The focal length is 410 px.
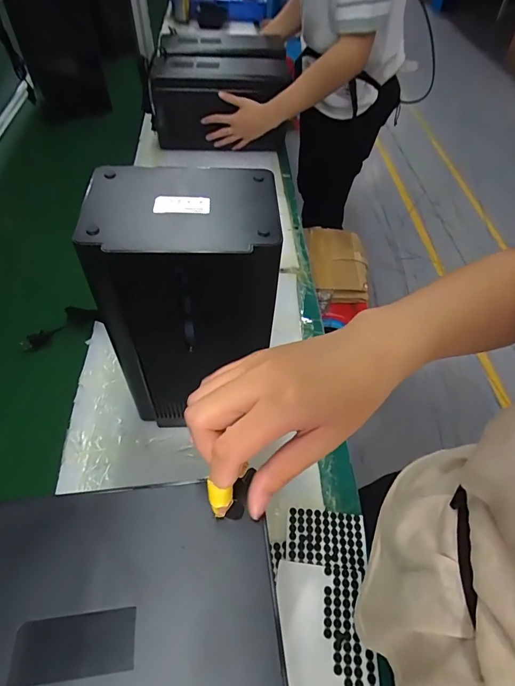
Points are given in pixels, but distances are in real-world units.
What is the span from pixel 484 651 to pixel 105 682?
24.3 cm

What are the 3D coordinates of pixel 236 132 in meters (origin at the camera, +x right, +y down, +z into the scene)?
(-0.056, -0.560, 1.077)

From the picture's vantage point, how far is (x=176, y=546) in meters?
0.22

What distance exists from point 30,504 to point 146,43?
144.1 cm

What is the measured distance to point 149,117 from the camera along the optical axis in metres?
1.14

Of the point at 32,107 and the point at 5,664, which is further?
the point at 32,107

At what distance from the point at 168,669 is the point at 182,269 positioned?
0.29 m

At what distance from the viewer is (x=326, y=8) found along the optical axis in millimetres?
976

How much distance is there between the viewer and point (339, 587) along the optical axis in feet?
1.67

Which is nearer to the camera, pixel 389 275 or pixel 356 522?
pixel 356 522

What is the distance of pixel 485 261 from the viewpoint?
34.6 cm

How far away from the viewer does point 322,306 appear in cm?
117.0

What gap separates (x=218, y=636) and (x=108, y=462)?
0.45 m

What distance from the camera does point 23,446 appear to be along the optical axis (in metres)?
0.65

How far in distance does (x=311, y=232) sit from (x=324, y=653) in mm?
1085

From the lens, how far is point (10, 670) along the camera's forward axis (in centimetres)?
18.3

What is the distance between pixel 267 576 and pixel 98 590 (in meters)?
0.09

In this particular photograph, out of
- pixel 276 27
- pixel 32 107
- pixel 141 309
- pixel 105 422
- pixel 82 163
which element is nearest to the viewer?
pixel 141 309

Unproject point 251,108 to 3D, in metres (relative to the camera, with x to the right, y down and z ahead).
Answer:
(-0.016, -0.603, 1.042)

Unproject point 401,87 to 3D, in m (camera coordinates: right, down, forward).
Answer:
(0.412, -0.731, 1.156)

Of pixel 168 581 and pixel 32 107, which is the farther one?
pixel 32 107

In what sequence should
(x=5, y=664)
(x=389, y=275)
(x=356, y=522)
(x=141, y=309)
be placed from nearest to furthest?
(x=5, y=664) → (x=141, y=309) → (x=356, y=522) → (x=389, y=275)

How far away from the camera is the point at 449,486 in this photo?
0.39 meters
